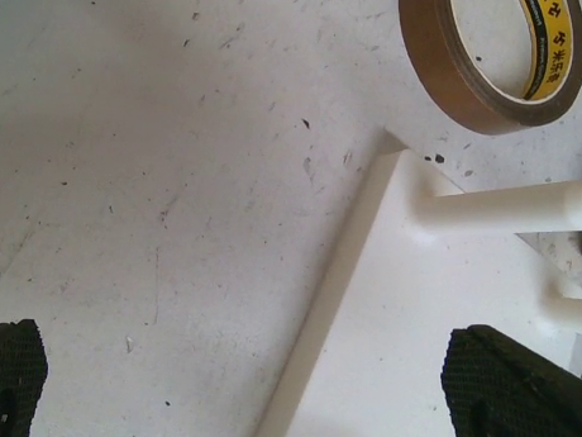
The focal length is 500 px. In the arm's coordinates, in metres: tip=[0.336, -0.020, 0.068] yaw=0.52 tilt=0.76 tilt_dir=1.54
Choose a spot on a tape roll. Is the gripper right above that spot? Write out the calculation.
Tape roll: at (491, 15)
Spot straight below the gripper: (160, 323)
Gap right in the image ≈ 0.157 m
Gap up in the image ≈ 0.136 m
Image right, in the arm's axes = (cos(yaw), sin(yaw)) = (cos(0.52), sin(0.52)) = (0.868, 0.497)
Image up, in the arm's axes = (-sin(yaw), cos(yaw)) = (-0.497, 0.868)
Move = gap right · image right + gap up · image up = 0.157 · (0.868, 0.497) + 0.136 · (-0.497, 0.868) = (0.069, 0.196) m
Goal = tip + move = (0.336, -0.020) + (0.069, 0.196) = (0.405, 0.176) m
Length of the move = √(0.069² + 0.196²) = 0.208 m
Lined up (within 0.02 m)? 0.208 ≥ 0.02, so no
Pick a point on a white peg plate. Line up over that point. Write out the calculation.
White peg plate: at (390, 352)
Spot straight below the gripper: (160, 323)
Gap right in the image ≈ 0.077 m
Gap up in the image ≈ -0.012 m
Image right, in the arm's axes = (cos(yaw), sin(yaw)) = (cos(0.52), sin(0.52)) = (0.868, 0.497)
Image up, in the arm's axes = (-sin(yaw), cos(yaw)) = (-0.497, 0.868)
Move = gap right · image right + gap up · image up = 0.077 · (0.868, 0.497) + (-0.012) · (-0.497, 0.868) = (0.073, 0.028) m
Goal = tip + move = (0.336, -0.020) + (0.073, 0.028) = (0.409, 0.008) m
Length of the move = √(0.073² + 0.028²) = 0.078 m
Lined up before the move (within 0.02 m)? 0.078 ≥ 0.02, so no
